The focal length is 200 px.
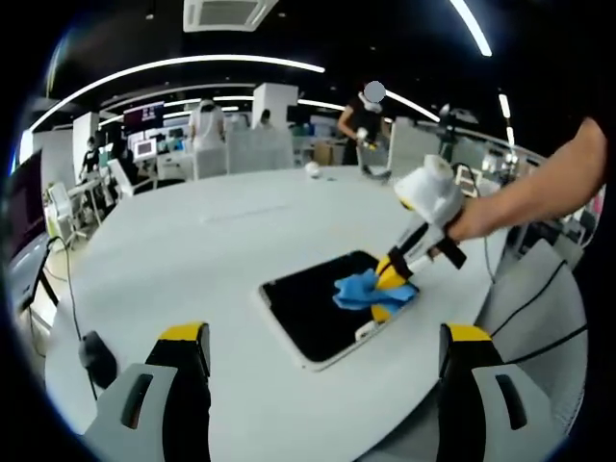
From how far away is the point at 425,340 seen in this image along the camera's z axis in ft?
0.75

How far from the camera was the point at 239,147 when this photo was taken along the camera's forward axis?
1.07 meters

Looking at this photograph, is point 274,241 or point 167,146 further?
point 167,146

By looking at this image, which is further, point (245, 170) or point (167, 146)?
point (167, 146)

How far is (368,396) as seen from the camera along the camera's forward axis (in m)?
0.17

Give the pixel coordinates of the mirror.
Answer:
(314, 313)

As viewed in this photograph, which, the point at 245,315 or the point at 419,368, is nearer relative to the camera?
the point at 419,368

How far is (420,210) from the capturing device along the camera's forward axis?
22.7 cm

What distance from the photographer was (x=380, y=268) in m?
0.31

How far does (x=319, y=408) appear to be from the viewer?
0.15 meters

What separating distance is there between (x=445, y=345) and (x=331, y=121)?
5770 millimetres

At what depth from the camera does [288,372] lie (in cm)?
19.0

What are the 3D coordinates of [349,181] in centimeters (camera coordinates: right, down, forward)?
(15.7, -27.4, 100.6)

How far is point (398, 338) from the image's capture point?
9.25 inches

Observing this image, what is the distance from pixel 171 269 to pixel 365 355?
1.196 feet

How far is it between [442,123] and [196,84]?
5.28 metres

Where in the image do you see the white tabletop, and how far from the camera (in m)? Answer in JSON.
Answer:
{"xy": [192, 260], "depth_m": 0.349}

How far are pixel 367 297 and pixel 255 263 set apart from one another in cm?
20.8

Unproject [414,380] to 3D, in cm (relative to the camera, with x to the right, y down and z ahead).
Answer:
(11.2, 17.0, 17.6)
